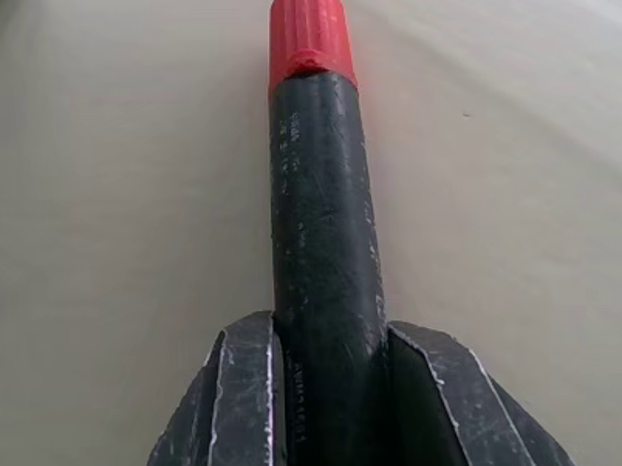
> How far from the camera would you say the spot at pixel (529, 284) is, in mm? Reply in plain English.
The camera is separated from the spot at pixel (529, 284) by 107 mm.
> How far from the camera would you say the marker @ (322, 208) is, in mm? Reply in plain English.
The camera is separated from the marker @ (322, 208) by 97 mm.
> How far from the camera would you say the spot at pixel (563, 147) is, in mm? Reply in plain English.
The camera is separated from the spot at pixel (563, 147) by 121 mm.
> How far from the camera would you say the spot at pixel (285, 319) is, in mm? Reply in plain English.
The camera is separated from the spot at pixel (285, 319) by 88 mm.
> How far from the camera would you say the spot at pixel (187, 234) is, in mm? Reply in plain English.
The camera is separated from the spot at pixel (187, 234) by 113 mm.
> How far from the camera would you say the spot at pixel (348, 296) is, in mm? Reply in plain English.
The camera is separated from the spot at pixel (348, 296) by 87 mm.
